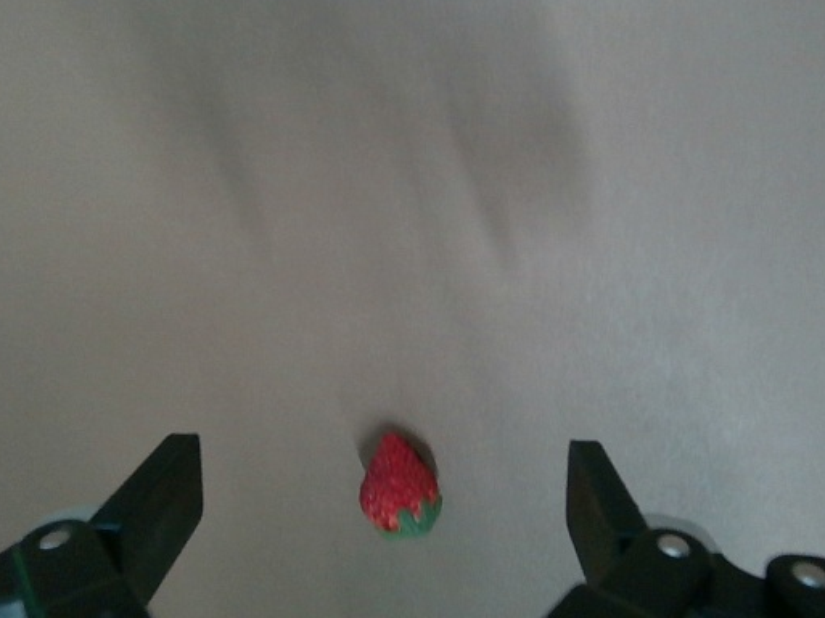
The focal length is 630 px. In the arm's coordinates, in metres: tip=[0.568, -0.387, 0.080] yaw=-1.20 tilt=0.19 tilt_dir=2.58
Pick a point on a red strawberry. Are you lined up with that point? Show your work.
Red strawberry: at (399, 498)
Where the gripper would land: (433, 350)
Gap right in the image ≈ -0.011 m
Gap up in the image ≈ -0.057 m
Image right, in the arm's axes = (cos(yaw), sin(yaw)) = (cos(-1.20), sin(-1.20)) = (0.362, -0.932)
Image up, in the arm's axes = (-sin(yaw), cos(yaw)) = (0.932, 0.362)
Move = gap right × image right + gap up × image up = -0.011 × (0.362, -0.932) + (-0.057) × (0.932, 0.362) = (-0.057, -0.010) m
Goal = tip + move = (0.568, -0.387) + (-0.057, -0.010) = (0.511, -0.397) m
Distance to move = √((-0.057)² + (-0.010)²) = 0.058 m
Lined up (within 0.02 m)? 0.058 ≥ 0.02, so no
